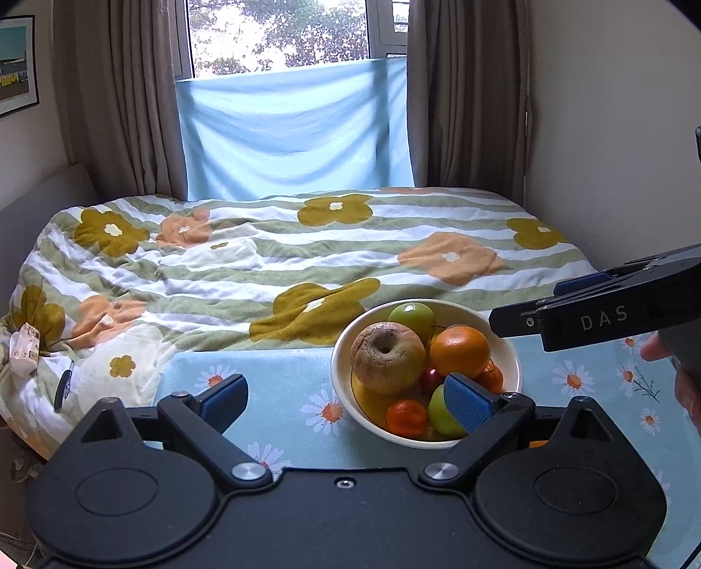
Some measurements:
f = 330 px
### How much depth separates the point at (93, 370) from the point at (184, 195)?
899 mm.

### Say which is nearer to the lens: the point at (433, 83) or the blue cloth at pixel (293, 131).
The point at (433, 83).

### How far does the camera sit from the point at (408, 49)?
1045 mm.

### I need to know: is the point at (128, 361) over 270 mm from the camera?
Yes.

